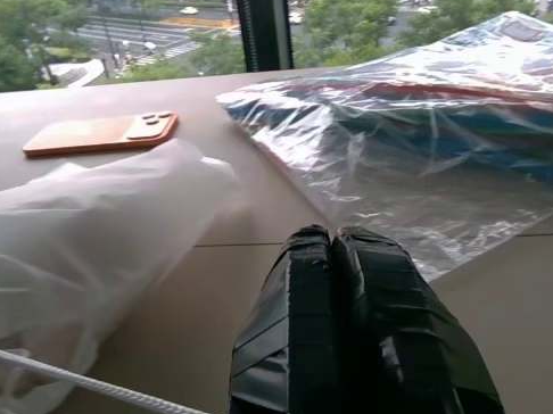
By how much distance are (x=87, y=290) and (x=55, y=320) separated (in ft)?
0.051

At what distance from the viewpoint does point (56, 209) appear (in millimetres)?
189

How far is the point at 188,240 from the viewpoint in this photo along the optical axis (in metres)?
0.240

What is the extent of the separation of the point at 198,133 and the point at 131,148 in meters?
0.064

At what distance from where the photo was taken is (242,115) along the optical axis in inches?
15.76

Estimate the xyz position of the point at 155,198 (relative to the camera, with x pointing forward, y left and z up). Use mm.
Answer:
(229, 62, 4)

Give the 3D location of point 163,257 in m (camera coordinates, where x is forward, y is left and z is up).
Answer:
(0.224, 0.056, -0.025)

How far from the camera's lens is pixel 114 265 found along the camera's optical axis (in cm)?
19.0

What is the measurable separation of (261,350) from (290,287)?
12mm

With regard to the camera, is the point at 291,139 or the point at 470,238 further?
the point at 291,139

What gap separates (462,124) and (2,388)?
289 millimetres

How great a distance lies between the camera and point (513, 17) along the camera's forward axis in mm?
481

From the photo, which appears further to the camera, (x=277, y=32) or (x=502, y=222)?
(x=277, y=32)

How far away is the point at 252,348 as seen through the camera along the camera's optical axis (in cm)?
6.3

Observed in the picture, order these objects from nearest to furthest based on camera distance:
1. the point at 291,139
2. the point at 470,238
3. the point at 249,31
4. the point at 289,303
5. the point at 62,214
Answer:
the point at 289,303
the point at 62,214
the point at 470,238
the point at 291,139
the point at 249,31

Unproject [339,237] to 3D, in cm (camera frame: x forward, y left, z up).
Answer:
(9.1, -1.3, -0.6)

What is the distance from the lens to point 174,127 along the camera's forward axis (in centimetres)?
44.5

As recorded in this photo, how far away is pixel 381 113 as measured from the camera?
0.321 m

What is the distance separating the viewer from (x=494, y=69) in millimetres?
352

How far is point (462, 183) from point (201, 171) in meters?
0.166

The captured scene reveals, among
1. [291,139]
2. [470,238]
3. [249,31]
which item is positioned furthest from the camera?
[249,31]

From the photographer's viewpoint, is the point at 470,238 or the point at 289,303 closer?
the point at 289,303

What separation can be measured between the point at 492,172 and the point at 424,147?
46 millimetres
